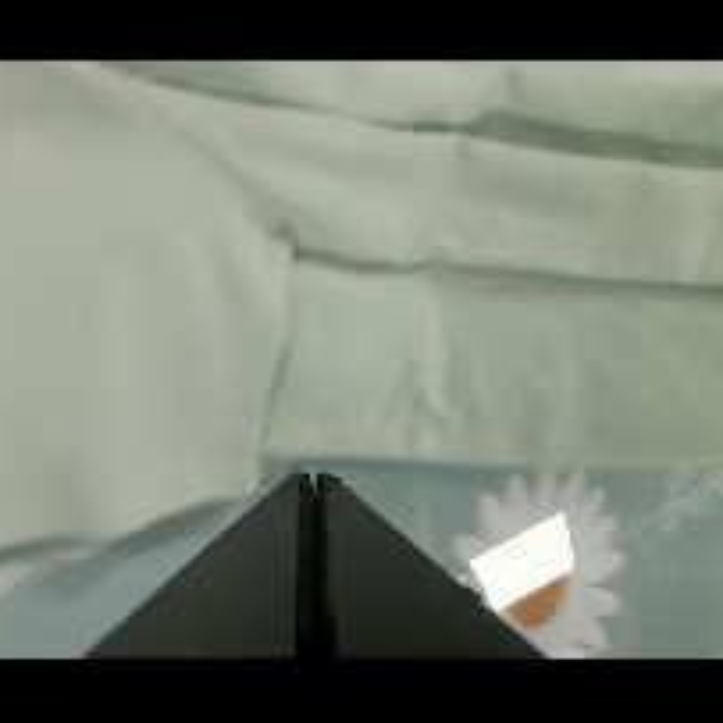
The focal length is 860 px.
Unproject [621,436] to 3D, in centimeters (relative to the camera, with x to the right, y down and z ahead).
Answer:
(13.1, 3.8, 43.7)

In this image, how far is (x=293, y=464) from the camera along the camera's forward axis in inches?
12.94

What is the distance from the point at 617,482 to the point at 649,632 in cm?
8.6

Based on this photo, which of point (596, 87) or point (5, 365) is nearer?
point (5, 365)

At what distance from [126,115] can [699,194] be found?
0.311 m

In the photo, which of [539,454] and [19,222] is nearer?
[19,222]

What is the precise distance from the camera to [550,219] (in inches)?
15.66

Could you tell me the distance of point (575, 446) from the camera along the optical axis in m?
0.418

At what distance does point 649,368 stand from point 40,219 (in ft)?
1.022

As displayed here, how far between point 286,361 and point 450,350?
8.1cm

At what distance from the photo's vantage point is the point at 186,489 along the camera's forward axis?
303 mm

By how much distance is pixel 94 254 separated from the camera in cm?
27.8

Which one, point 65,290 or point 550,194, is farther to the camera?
point 550,194

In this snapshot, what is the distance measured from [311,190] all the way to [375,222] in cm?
3.2

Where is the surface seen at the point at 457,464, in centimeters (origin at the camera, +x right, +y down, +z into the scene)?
(4.2, 4.5, 37.6)

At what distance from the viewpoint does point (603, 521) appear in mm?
432

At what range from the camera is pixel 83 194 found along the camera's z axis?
10.84 inches

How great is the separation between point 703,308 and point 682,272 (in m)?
0.028

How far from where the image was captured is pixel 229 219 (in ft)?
1.000

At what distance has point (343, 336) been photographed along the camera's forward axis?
338 millimetres

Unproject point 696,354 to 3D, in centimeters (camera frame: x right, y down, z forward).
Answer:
(18.1, -0.4, 46.9)
